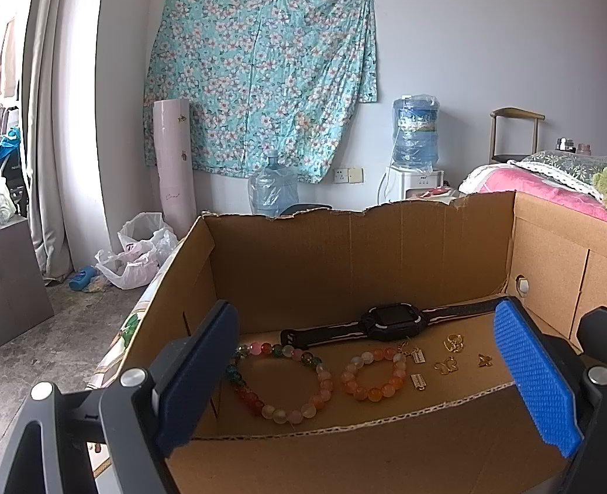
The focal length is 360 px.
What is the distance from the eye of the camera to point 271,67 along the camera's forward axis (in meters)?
1.881

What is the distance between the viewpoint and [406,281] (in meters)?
0.318

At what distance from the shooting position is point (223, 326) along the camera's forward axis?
4.22 inches

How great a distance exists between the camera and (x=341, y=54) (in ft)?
6.081

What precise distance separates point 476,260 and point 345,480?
0.271 meters

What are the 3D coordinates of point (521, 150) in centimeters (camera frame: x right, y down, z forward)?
(137.7, -60.9, 192.3)

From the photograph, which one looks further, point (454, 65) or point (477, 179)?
point (454, 65)

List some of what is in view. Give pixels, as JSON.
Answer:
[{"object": "larger multicoloured bracelet", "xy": [280, 383]}, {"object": "smaller orange bracelet", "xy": [374, 374]}]

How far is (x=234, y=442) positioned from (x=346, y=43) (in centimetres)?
213.6

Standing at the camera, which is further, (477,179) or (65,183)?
(65,183)

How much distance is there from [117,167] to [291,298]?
1.698 meters

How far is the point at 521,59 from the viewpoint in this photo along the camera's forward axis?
1.690 m

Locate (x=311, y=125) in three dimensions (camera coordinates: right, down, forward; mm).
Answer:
(33, -705, 2014)

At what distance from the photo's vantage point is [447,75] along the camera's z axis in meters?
1.835

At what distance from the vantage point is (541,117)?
179.1cm

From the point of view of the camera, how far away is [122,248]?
5.526 feet

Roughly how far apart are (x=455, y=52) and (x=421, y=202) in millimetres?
2004

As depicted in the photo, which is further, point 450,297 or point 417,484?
point 450,297
